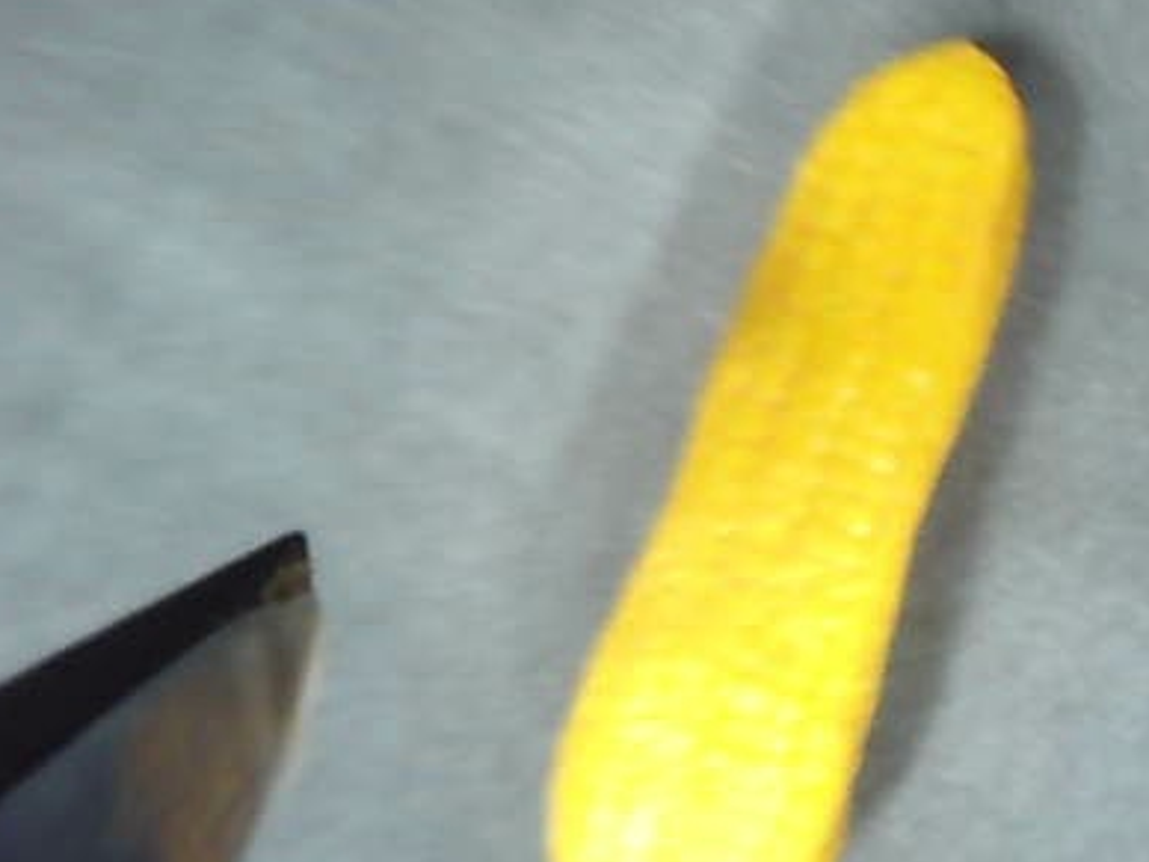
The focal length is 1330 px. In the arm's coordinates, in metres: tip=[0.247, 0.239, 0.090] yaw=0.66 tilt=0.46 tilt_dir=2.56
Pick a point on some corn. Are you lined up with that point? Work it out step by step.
Corn: pixel (712, 744)
Spot straight below the gripper: (800, 529)
Offset right in the picture ≈ -0.011 m
Offset up in the picture ≈ -0.027 m
Picture right, in the arm's axes = (cos(yaw), sin(yaw)) = (cos(0.66), sin(0.66)) = (0.790, 0.613)
Picture up, in the arm's axes = (-sin(yaw), cos(yaw)) = (-0.613, 0.790)
Move = offset right × picture right + offset up × picture up = -0.011 × (0.790, 0.613) + (-0.027) × (-0.613, 0.790) = (0.008, -0.028) m
New position = tip + move = (0.247, 0.239) + (0.008, -0.028) = (0.255, 0.211) m
Distance to move = √(0.008² + (-0.028)²) = 0.029 m
Lined up (within 0.02 m)? 0.029 ≥ 0.02, so no
